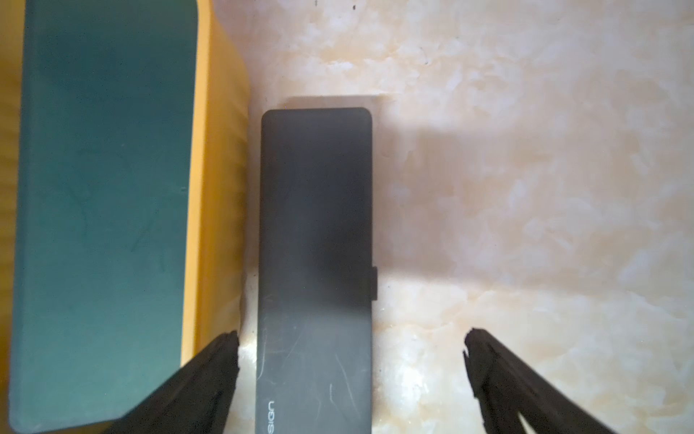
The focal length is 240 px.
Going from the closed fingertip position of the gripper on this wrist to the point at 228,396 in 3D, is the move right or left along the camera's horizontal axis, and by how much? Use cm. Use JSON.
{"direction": "left", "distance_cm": 4.6}

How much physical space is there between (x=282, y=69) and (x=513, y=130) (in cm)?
16.7

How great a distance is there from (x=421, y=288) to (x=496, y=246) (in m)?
0.056

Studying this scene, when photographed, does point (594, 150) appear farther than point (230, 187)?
Yes

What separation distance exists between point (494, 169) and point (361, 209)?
0.097m

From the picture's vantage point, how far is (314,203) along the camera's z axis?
0.145 m

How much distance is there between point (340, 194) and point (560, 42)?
179 mm

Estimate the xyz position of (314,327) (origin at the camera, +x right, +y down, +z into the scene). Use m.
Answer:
(-0.021, 0.063, 0.143)

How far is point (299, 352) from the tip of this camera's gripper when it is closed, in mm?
62

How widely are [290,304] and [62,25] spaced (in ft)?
0.543

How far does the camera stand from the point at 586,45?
0.164 m

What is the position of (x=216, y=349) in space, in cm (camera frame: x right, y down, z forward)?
(-4.6, 4.4, 8.4)

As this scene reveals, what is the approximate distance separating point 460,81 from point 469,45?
0.025 meters

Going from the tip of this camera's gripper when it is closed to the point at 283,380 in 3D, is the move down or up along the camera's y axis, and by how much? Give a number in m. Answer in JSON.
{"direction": "down", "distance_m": 0.041}

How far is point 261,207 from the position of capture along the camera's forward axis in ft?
0.484

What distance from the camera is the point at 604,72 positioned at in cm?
16.2

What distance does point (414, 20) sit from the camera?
17.3 cm

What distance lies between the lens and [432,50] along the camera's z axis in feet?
0.561

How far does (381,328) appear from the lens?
0.538ft

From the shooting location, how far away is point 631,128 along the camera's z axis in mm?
159

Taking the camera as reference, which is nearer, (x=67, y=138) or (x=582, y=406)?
(x=67, y=138)

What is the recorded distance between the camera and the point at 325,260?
14.4 cm

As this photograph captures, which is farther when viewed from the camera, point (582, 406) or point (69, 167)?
point (582, 406)

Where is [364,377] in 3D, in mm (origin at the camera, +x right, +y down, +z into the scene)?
(9, 88, 140)

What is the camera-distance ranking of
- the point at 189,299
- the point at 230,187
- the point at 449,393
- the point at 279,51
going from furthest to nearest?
the point at 279,51
the point at 449,393
the point at 230,187
the point at 189,299

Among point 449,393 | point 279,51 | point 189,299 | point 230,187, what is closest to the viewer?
point 189,299

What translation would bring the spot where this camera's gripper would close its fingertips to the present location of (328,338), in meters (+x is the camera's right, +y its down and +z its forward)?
(-0.013, 0.018, 0.047)
